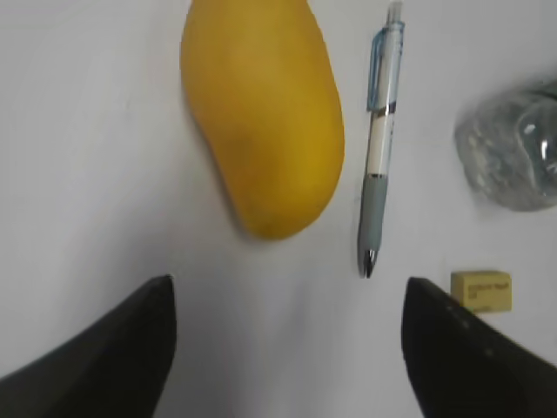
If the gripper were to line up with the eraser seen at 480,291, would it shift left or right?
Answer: right
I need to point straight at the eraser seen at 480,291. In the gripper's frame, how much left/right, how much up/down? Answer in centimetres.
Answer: 11.1 right / 6.6 down
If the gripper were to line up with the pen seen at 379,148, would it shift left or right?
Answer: right
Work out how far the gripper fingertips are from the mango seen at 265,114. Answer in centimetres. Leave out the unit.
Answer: 7.8
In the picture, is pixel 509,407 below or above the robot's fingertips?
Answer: below
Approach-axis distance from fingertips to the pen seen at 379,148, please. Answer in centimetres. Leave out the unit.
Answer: 12.0
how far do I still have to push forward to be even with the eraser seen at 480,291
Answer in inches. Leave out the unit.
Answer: 4.2
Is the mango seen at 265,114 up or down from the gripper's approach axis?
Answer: up
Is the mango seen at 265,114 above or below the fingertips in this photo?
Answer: above
